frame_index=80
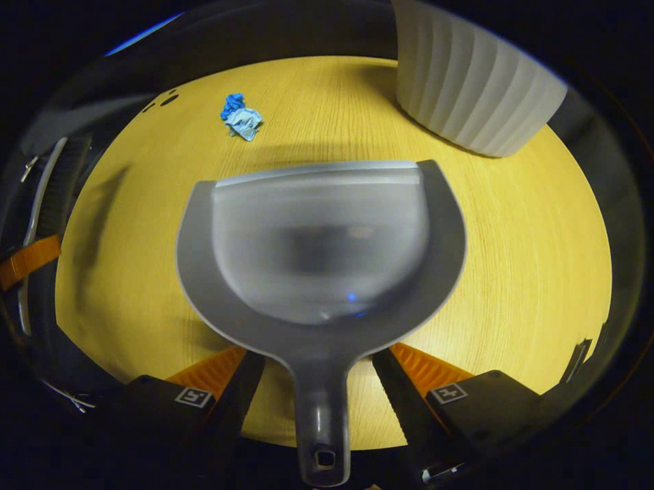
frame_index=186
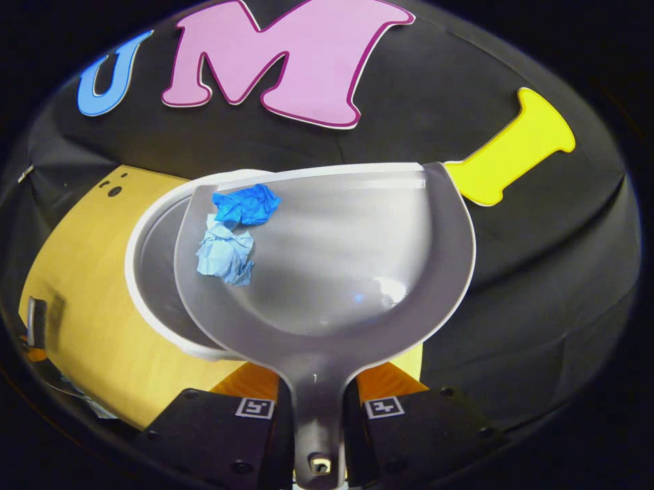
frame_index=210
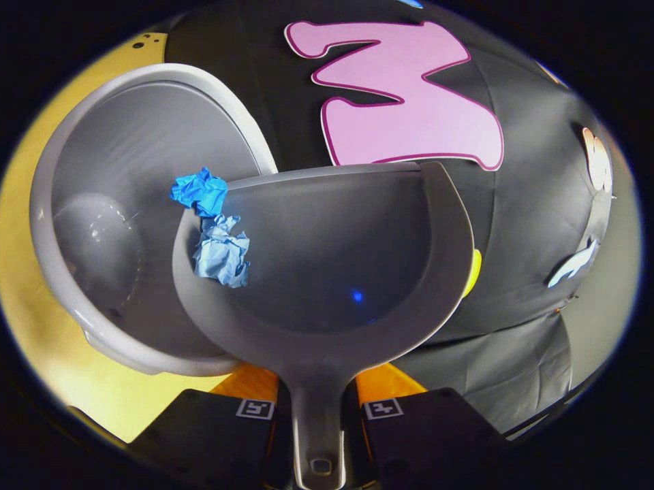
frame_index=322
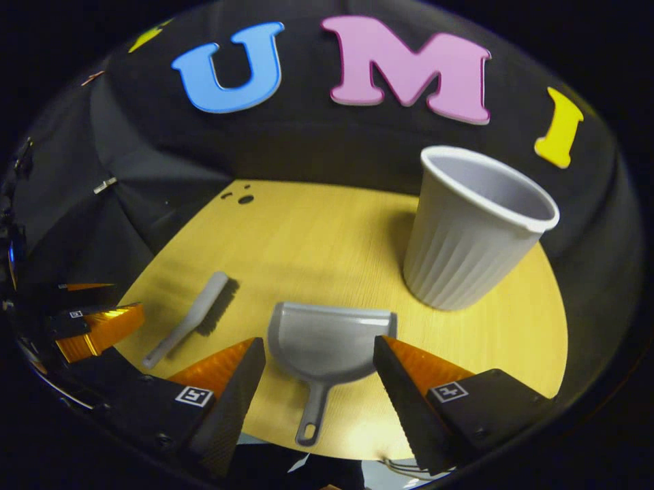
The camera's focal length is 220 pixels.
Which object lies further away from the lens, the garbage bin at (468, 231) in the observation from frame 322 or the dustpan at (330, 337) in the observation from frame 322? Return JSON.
{"estimate": "dustpan"}
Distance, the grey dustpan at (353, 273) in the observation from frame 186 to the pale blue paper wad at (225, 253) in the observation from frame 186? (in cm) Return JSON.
{"estimate_cm": 9.6}
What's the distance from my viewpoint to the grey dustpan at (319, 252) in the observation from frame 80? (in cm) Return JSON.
{"estimate_cm": 15.9}
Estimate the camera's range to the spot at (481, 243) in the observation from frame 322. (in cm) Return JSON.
{"estimate_cm": 20.5}
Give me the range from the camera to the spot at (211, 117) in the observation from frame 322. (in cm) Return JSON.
{"estimate_cm": 44.7}
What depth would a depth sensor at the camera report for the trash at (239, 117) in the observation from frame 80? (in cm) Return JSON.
{"estimate_cm": 19.2}
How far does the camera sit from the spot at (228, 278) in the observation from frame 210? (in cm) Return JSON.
{"estimate_cm": 15.2}
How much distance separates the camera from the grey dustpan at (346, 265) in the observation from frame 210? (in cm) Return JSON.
{"estimate_cm": 15.7}
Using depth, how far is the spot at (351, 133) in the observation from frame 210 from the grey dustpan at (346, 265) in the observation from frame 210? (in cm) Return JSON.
{"estimate_cm": 25.7}
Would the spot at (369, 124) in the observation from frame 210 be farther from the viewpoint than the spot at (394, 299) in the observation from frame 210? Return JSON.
{"estimate": true}
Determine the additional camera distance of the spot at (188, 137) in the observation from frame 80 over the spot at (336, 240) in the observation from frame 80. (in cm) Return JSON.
{"estimate_cm": 6.6}
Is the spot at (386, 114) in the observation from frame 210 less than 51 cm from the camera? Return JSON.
{"estimate": true}
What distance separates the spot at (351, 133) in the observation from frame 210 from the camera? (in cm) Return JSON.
{"estimate_cm": 29.8}
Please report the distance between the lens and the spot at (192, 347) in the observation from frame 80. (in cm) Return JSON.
{"estimate_cm": 14.3}
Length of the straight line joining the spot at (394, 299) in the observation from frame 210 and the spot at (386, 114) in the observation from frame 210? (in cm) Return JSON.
{"estimate_cm": 29.6}
